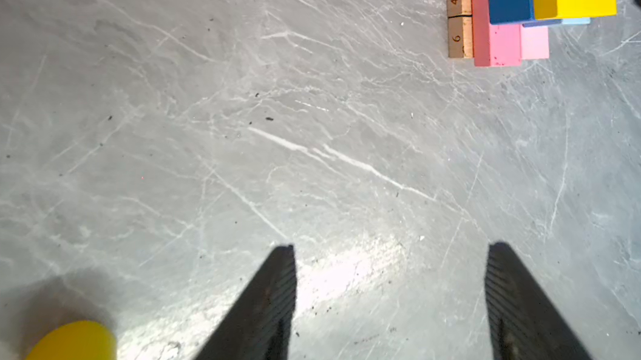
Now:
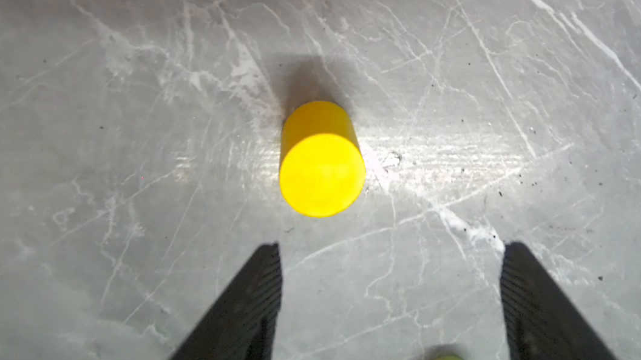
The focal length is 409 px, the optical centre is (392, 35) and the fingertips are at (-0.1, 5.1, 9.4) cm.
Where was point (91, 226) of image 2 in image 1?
out of view
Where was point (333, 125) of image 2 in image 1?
[80, 351]
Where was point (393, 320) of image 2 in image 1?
out of view
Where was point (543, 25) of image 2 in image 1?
[300, 163]
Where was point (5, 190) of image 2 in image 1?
out of view
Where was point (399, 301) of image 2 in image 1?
out of view
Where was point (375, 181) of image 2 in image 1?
out of view
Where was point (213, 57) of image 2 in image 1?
out of view
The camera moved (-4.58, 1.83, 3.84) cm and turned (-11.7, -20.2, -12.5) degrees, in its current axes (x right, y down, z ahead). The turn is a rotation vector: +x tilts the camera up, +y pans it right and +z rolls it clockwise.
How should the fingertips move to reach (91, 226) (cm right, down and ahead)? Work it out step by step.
Same point in image 1: out of view, so can't triangulate
Depth by eye ~ 15.8 cm
Right of the camera ~ -11.6 cm
Down from the camera ~ 6.9 cm
From the fingertips = (right, down, depth) - fingertips = (-11.6, 6.9, 15.8) - (-0.1, 5.1, 9.4) = (-11.5, 1.8, 6.4) cm
Is that point where the fingertips would close? no
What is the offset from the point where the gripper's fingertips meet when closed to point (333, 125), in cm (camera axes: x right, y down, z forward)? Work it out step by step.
Same point in image 1: (80, 351)
Lens distortion: small
With the camera's turn undone = (80, 351) rotated by (11.7, 20.2, 12.5) degrees = (248, 154)
Parallax in x = 248 - 333 = -85 px
Pixels from centre = 248 - 392 = -144 px
Depth = (focal length * move right - pixels from centre * move ahead) / parallax = (409 * (-4.58) - (-144) * 3.84) / (-85) = (-1873.22 - (-552.96)) / (-85) = -1320.26 / (-85) = 15.5 cm
Right of the camera ~ -2.2 cm
Down from the camera ~ 3.2 cm
From the fingertips = (right, down, depth) - fingertips = (-2.2, 3.2, 15.5) - (-0.1, 5.1, 9.4) = (-2.1, -1.9, 6.1) cm
Is that point where the fingertips would close? no
